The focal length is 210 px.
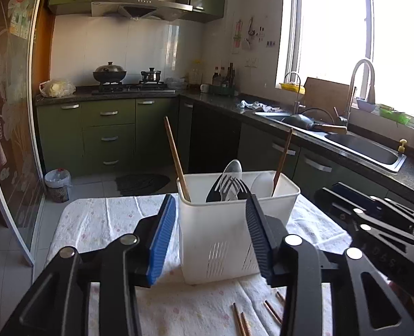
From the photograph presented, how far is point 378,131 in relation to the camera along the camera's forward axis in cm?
88.2

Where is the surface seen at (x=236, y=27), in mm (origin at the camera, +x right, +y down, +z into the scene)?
(287, -1370, 1710)

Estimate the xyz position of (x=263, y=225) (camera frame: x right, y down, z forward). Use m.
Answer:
(0.026, 0.027, 0.091)

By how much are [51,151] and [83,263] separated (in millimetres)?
1833

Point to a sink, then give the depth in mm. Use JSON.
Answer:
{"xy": [365, 147], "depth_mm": 860}

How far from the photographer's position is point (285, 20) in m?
1.285

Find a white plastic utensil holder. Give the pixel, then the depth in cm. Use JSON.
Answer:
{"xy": [228, 232], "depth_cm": 23.2}

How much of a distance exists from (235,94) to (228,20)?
81.4 cm

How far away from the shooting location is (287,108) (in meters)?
1.435

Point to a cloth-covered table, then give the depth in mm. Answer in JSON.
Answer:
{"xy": [102, 225], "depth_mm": 360}

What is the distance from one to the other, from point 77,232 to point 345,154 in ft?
2.656

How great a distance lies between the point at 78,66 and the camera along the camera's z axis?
5.335 ft

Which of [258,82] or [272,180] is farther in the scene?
[258,82]

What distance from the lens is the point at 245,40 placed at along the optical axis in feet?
5.453

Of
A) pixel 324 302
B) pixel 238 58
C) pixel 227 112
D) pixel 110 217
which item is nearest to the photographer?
pixel 324 302

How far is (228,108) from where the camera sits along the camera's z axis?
3.910 ft

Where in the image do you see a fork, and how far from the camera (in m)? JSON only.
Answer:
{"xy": [228, 186], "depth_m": 0.261}

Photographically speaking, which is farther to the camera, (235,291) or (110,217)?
(110,217)

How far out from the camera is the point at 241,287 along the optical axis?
0.904 feet

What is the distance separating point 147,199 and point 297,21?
1.723 metres

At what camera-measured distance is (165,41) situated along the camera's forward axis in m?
1.970
